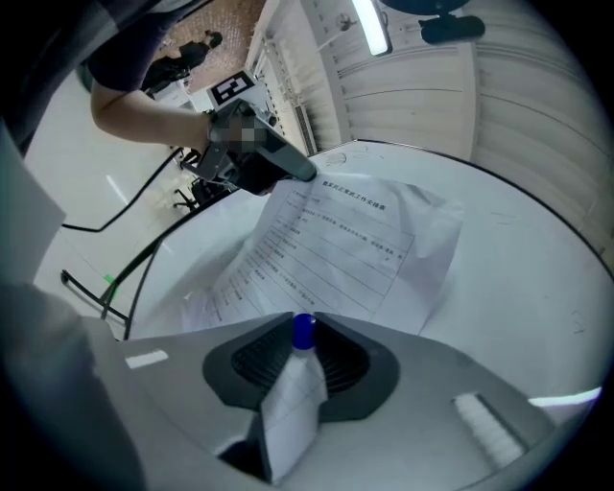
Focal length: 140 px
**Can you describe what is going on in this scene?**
A wide-angle view from a gripper shows a printed sheet of paper on a white table. A person's arm reaches in from the upper left with a dark device at the edge of the paper. Behind them is a room with a pale ribbed wall and a bright ceiling light.

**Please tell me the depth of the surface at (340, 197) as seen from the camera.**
Close to 16.9 centimeters.

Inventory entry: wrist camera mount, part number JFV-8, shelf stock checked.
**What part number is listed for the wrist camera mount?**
The wrist camera mount's part number is JFV-8.

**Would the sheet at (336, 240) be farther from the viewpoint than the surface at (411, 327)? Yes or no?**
yes

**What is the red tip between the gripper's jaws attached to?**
The tip is blue, not red.

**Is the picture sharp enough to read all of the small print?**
No, much of it is too blurry.

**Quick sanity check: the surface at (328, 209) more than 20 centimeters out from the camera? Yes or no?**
no

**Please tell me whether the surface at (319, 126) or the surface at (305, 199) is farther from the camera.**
The surface at (319, 126) is more distant.

